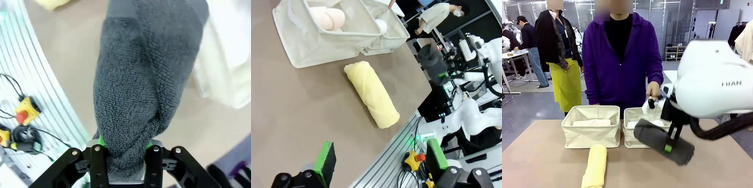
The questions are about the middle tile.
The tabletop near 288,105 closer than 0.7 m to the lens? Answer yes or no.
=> Yes.
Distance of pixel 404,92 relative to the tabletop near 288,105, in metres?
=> Close to 0.543 m.
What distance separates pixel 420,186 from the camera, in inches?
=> That's 31.0 in.
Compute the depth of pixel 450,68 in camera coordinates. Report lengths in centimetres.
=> Around 62.0 cm.
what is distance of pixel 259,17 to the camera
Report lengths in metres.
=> It's 0.342 m away.
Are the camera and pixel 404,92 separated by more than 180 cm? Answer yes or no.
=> No.
